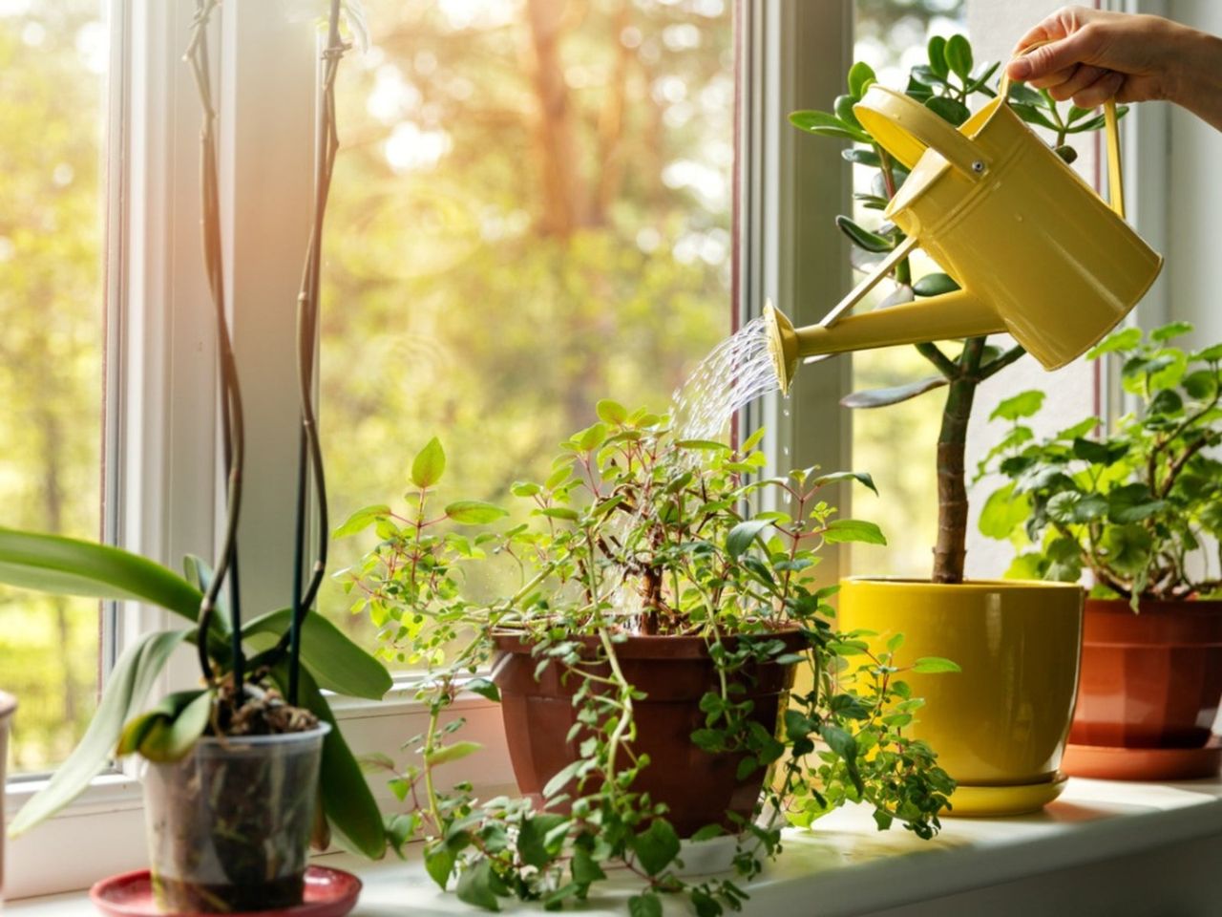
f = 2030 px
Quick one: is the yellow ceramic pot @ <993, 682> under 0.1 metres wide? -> No
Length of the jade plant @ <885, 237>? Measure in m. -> 0.40
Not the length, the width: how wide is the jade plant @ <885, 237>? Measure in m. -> 0.22
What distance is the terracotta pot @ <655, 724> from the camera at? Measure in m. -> 1.27
